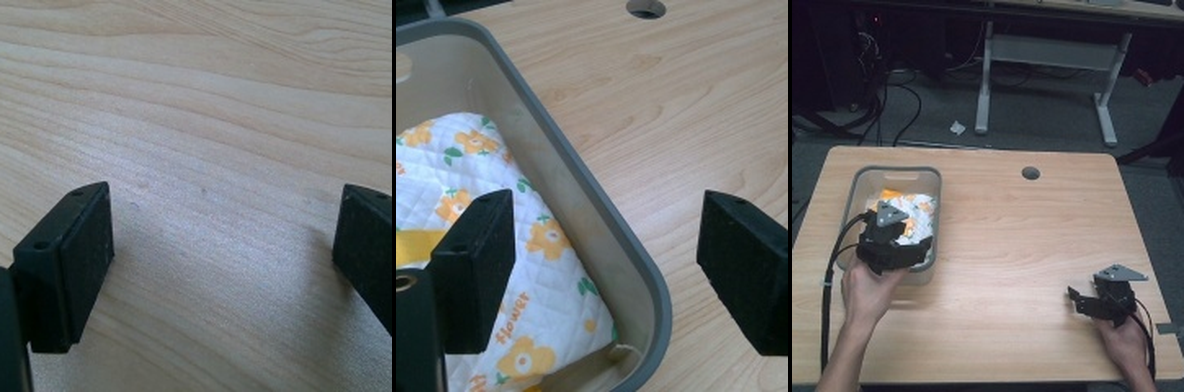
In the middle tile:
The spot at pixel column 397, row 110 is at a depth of 274 mm.
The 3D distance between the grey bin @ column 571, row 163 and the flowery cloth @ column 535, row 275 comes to 70 mm.
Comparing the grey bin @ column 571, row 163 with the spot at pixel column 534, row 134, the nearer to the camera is the grey bin @ column 571, row 163.
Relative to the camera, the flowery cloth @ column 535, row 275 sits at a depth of 209 mm.
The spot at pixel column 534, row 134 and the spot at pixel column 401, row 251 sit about 104 mm from each other.
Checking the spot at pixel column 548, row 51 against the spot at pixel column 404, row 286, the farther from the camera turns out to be the spot at pixel column 548, row 51.
